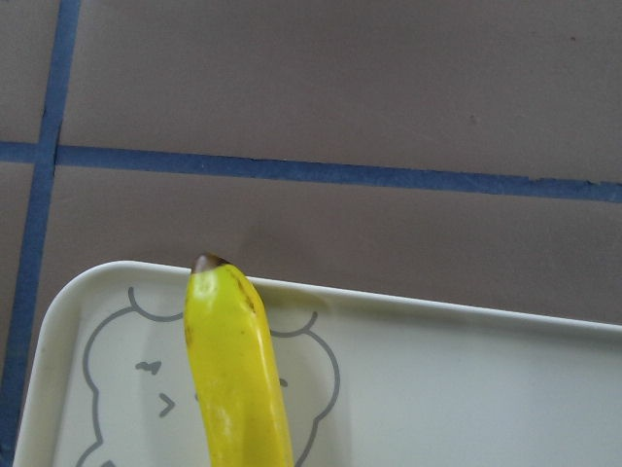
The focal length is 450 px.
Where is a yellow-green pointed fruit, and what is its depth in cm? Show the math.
Location: (225, 321)
Opposite edges: (192, 371), (273, 355)
Size in pixels = sqrt((273 - 192)**2 + (371 - 355)**2) = 83 px
Physical size ~ 3.1 cm
Distance from the camera = focal length * physical size / size in pixels = 450 * 3.1 / 83 = 16.8 cm
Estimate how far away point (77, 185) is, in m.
0.21
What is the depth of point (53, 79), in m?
0.22
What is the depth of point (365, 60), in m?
0.23
